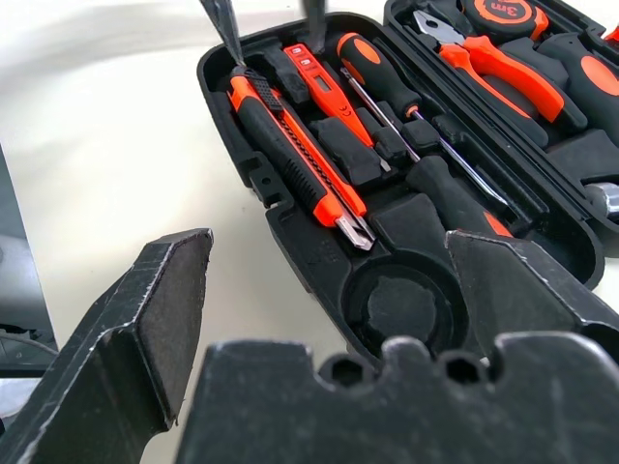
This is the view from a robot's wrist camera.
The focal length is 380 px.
the point at column 134, row 137 z distance from camera = 26.4cm
the point at column 460, row 236 camera depth = 9.6cm
line length the point at column 421, row 116 to the point at column 134, row 137 = 19.3cm
